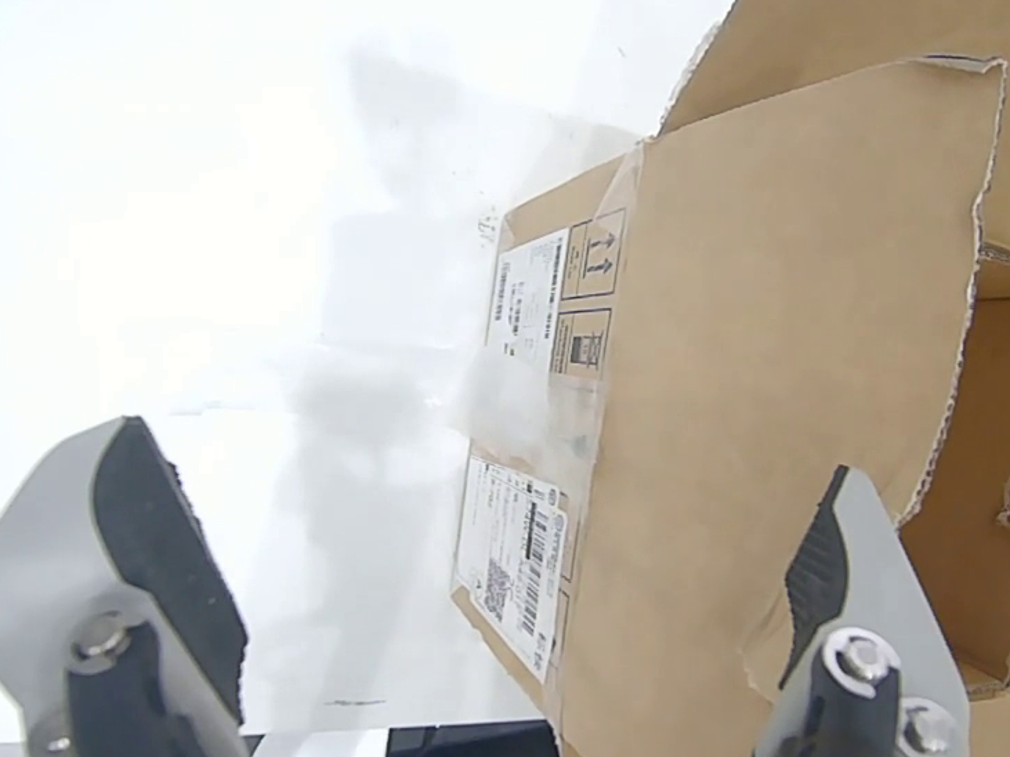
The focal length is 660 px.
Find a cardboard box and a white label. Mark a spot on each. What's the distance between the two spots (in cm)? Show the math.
Cardboard box: pixel (697, 281), depth ≈ 21.3 cm
White label: pixel (531, 275), depth ≈ 33.3 cm
Difference across the image ≈ 5.7 cm
Depth difference = 33.3 − 21.3 = 12.0 cm
Straight-line distance = √(difference across the image² + depth difference²) = √(5.7² + 12.0²) = 13.3 cm
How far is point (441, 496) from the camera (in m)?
0.406
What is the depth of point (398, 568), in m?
0.403
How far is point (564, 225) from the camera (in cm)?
30.7
